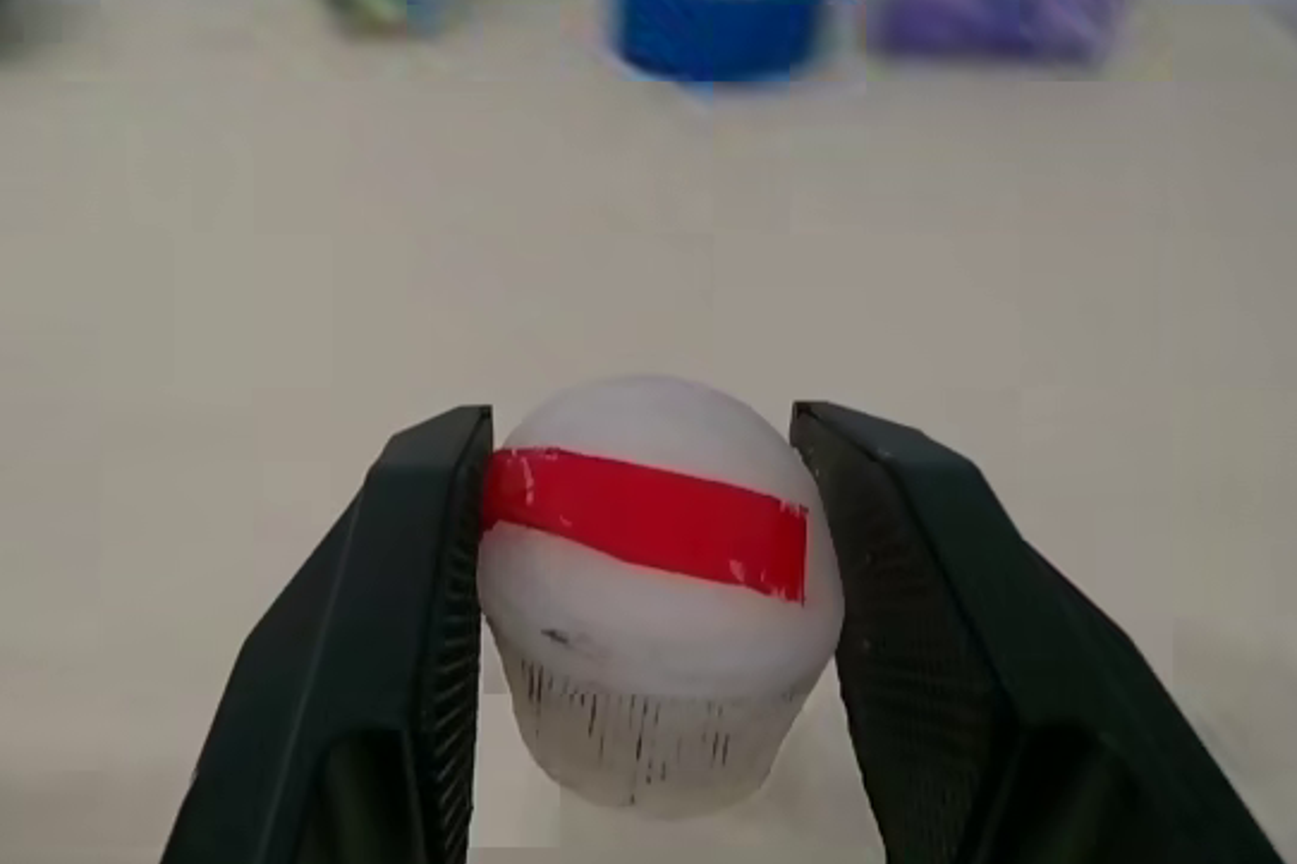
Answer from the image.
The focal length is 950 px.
In reality, the white cap is 3.0 centimeters wide.
